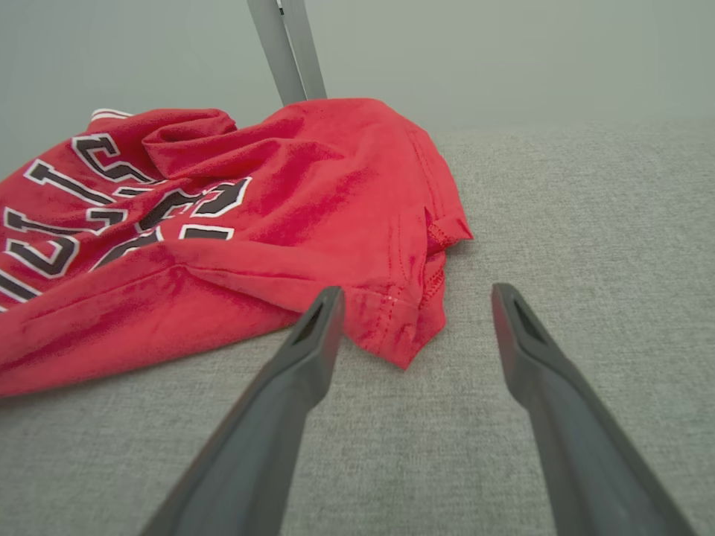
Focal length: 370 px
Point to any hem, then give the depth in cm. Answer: (x=404, y=326), 13 cm
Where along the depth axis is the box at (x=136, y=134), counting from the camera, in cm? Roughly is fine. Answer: No box in view, so I can't say.
